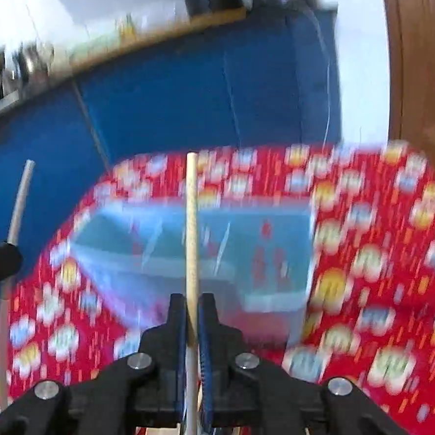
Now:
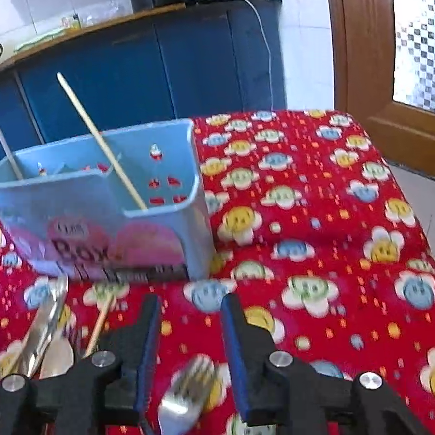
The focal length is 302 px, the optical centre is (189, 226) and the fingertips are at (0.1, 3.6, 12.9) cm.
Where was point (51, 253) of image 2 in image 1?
[149, 315]
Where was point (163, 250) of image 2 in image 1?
[271, 328]
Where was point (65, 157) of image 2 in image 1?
[164, 222]
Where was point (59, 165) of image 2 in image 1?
[155, 228]
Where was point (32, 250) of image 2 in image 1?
[127, 310]
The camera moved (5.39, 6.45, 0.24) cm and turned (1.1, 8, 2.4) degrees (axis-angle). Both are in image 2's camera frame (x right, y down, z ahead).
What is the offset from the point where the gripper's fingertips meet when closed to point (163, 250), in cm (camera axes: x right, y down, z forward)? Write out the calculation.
Same point in image 1: (271, 328)
Lens distortion: too large to triangulate
Estimated depth ≈ 21.9 cm
Right of the camera = (x - centre x) × depth / focal length = (163 - 189) × 21.9 / 302 = -1.9 cm
Down from the camera = (y - centre y) × depth / focal length = (250 - 226) × 21.9 / 302 = 1.7 cm
Offset = (right, down, depth) - fingertips = (-1.9, 1.7, 21.9) - (0.1, 3.6, 12.9) = (-2.0, -1.9, 9.0) cm
Between the fingers? no
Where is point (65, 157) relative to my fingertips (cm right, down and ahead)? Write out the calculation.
Same point in image 1: (164, 222)
Lens distortion: too large to triangulate
Estimated depth ≈ 25.0 cm
Right of the camera ≈ -11.1 cm
Down from the camera ≈ -6.2 cm
Offset = (right, down, depth) - fingertips = (-11.1, -6.2, 25.0) - (0.1, 3.6, 12.9) = (-11.2, -9.8, 12.1) cm
Between the fingers? no
